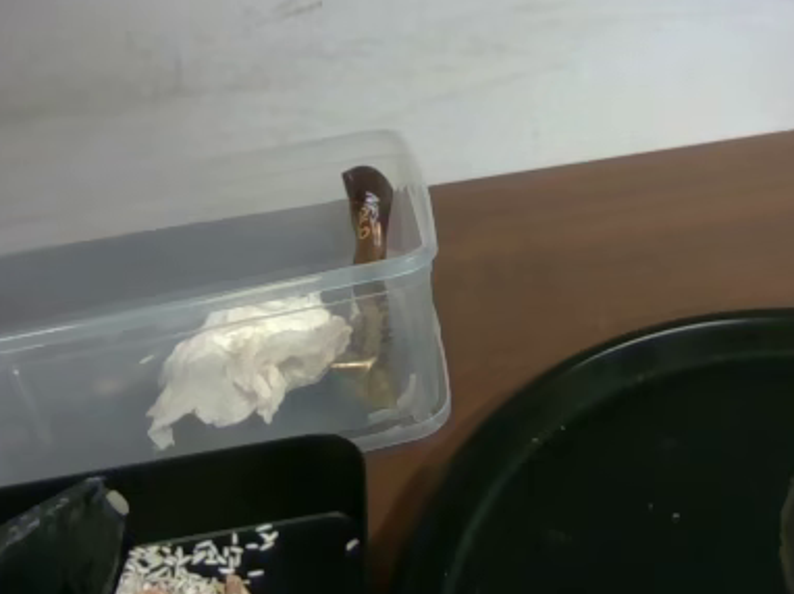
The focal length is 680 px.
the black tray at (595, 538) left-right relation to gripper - right
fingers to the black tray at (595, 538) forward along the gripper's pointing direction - 0.133 metres
